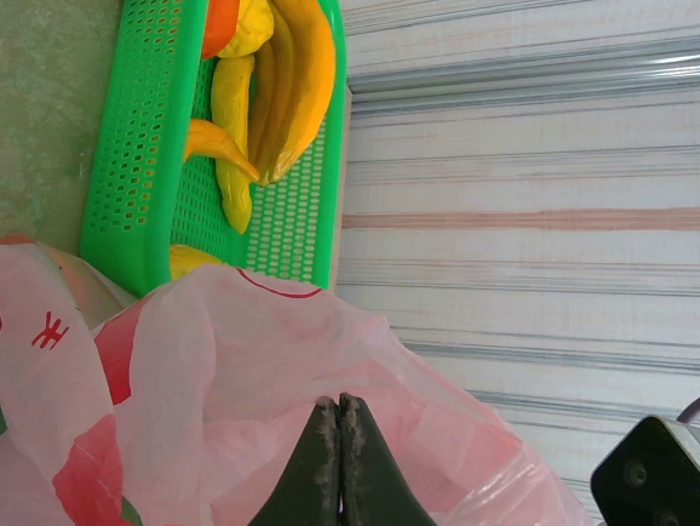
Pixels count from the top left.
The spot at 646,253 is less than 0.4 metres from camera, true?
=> No
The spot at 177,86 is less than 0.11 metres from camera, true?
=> No
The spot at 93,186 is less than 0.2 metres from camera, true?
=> No
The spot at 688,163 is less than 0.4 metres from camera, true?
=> No
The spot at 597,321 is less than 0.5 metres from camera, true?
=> No
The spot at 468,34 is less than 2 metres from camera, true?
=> Yes
